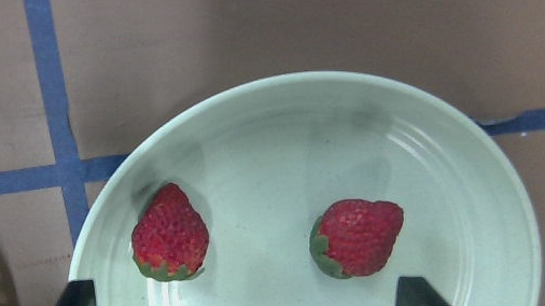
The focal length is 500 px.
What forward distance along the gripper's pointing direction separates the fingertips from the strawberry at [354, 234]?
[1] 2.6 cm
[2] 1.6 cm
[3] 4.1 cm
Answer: 3
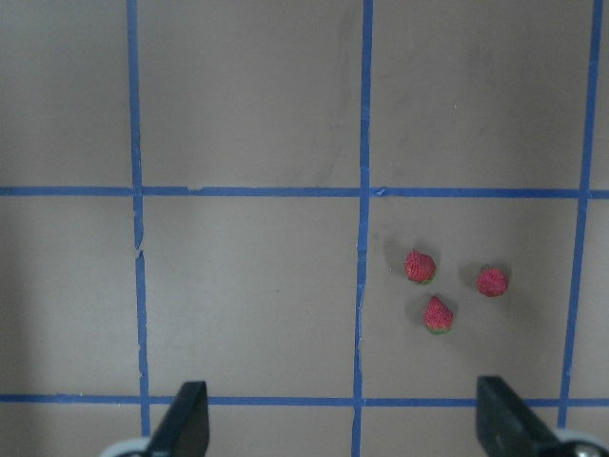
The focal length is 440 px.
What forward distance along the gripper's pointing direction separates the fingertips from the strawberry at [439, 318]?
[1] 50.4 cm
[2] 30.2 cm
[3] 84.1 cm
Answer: 2
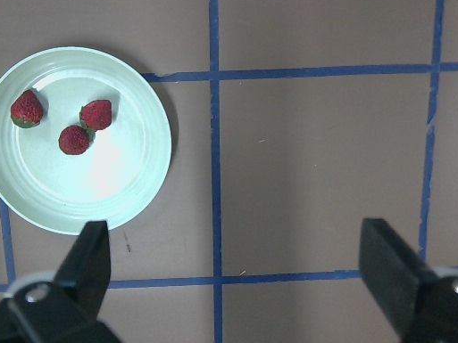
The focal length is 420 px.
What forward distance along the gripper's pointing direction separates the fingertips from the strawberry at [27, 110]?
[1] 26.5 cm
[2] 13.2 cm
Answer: 1
